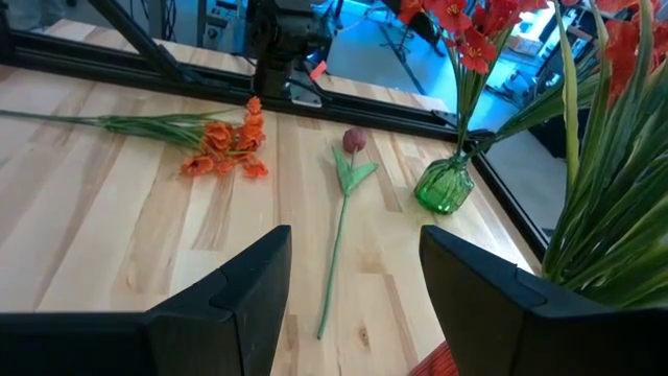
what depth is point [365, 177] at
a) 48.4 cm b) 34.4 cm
a) 48.4 cm

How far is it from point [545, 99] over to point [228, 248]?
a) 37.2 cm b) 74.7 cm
a) 37.2 cm

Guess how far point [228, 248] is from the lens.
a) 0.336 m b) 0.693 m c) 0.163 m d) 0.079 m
a) 0.336 m

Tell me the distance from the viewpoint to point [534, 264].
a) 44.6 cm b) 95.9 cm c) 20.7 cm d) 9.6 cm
a) 44.6 cm

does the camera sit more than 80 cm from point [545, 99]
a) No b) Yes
a) No

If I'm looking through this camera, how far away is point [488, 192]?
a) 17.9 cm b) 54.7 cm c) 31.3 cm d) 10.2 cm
b) 54.7 cm

